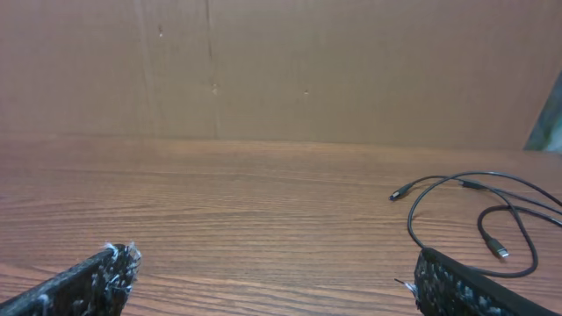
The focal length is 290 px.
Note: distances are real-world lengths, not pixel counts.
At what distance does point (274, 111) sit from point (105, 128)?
0.404 metres

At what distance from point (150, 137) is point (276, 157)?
0.308 m

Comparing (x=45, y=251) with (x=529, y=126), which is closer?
(x=45, y=251)

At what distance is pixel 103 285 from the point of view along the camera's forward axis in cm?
7.5

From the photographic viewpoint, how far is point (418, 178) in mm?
495

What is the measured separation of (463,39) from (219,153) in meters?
0.509

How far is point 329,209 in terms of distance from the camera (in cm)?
41.6

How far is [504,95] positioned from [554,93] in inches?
3.51

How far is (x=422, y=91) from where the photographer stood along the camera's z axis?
56.8 cm

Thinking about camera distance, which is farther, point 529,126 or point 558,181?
point 529,126

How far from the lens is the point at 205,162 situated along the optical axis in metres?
0.545

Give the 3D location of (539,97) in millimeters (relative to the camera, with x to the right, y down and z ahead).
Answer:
(510, -115, 551)

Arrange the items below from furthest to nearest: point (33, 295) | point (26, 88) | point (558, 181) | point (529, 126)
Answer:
point (26, 88) > point (529, 126) > point (558, 181) > point (33, 295)

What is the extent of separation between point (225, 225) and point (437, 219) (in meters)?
0.295

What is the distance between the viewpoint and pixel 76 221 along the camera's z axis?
1.276 ft

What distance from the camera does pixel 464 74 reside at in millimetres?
545

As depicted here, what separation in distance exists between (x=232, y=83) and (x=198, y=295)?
16.83 inches

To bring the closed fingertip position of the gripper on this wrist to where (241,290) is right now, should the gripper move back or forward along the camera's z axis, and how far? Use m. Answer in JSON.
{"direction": "forward", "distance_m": 0.197}

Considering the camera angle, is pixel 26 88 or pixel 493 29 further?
pixel 26 88

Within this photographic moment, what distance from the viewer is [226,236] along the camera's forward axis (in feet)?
1.195

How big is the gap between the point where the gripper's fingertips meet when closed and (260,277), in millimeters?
233

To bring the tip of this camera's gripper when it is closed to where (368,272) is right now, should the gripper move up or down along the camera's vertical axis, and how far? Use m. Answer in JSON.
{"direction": "down", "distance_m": 0.093}

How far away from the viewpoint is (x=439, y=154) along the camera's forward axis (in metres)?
0.581

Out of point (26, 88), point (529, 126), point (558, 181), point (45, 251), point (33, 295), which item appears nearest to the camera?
point (33, 295)

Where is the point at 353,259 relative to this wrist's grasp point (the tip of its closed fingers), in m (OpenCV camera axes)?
(0.087, 0.085, 0.235)

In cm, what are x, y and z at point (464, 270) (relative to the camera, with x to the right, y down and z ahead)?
(4.9, 3.0, 7.4)

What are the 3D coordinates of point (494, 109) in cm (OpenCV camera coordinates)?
(43.7, -9.5, 56.9)
